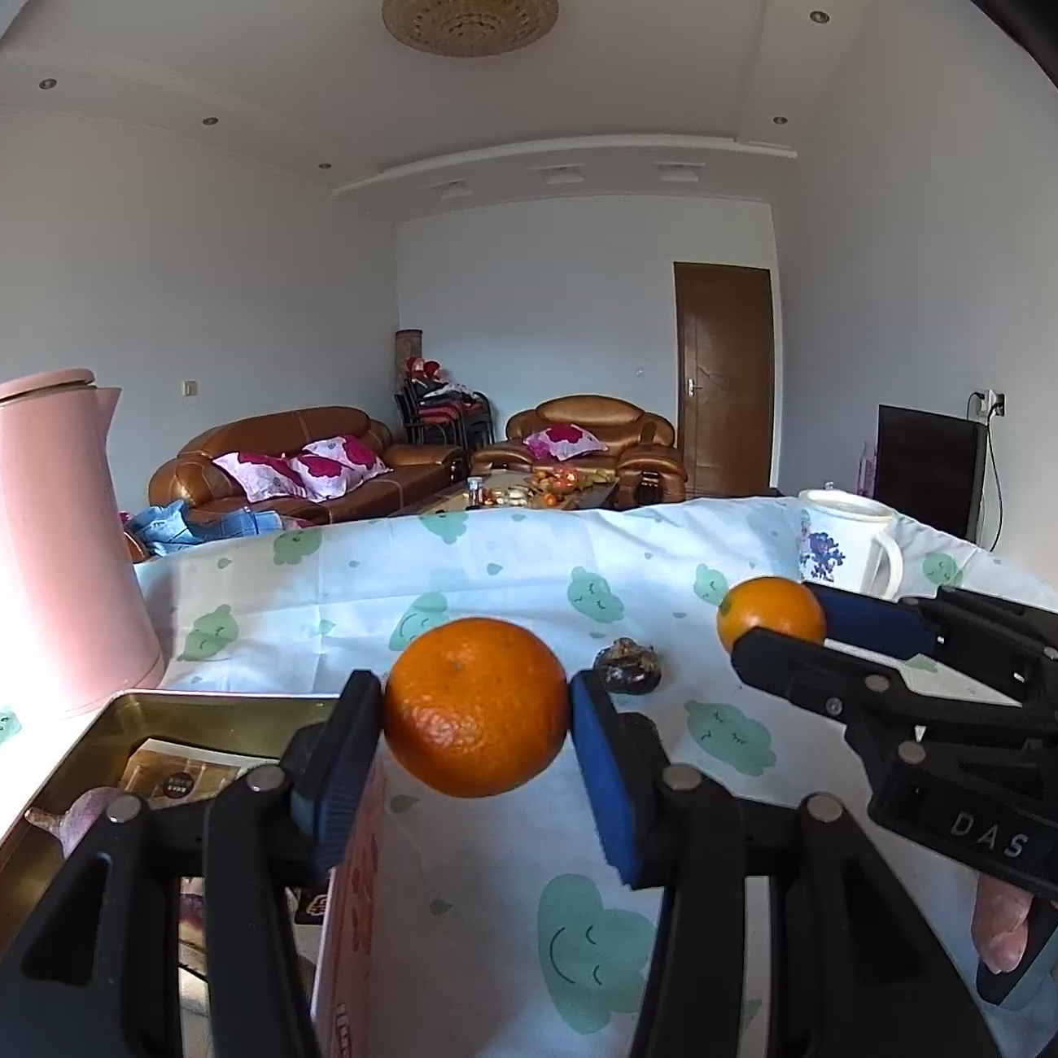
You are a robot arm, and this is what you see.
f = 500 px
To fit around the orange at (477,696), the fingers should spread 1.7 inches.
